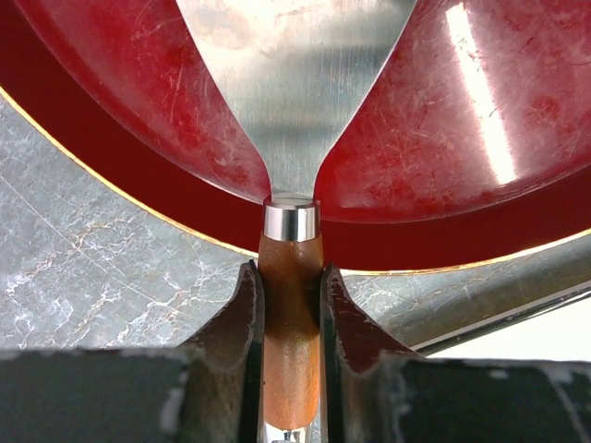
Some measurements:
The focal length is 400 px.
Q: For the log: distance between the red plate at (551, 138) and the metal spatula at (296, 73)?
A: ~109 mm
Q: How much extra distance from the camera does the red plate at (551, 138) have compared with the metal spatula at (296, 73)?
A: ~48 mm
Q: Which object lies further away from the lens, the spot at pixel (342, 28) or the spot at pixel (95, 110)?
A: the spot at pixel (95, 110)
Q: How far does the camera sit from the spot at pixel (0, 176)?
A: ~184 mm
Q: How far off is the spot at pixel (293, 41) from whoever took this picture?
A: ~100 mm
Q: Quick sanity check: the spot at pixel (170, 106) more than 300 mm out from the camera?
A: no
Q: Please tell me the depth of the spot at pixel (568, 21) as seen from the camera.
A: ~130 mm
